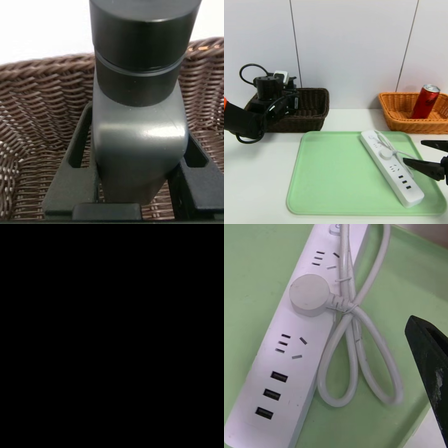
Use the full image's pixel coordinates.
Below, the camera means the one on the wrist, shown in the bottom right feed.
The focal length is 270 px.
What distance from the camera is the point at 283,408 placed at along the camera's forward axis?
184 mm

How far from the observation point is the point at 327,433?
207 mm

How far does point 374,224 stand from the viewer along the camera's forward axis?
0.29 m

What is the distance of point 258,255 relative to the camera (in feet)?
0.91

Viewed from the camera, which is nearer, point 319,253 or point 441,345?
point 441,345

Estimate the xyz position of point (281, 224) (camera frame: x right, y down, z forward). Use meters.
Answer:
(-0.061, -0.126, 0.295)

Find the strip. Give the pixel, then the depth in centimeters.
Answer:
(287, 371), 19.4 centimeters

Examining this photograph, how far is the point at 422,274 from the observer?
270 millimetres

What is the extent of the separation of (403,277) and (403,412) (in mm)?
125

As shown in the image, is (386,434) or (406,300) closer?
(386,434)

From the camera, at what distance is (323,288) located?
0.20 meters

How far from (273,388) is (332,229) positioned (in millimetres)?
152

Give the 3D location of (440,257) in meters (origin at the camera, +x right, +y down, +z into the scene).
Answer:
(0.095, -0.073, 0.271)

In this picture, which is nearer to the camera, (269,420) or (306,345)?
(269,420)

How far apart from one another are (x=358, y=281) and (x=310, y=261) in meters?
0.05

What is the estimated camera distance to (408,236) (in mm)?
278

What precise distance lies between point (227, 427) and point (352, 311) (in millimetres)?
124

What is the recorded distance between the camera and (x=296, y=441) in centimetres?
19.9
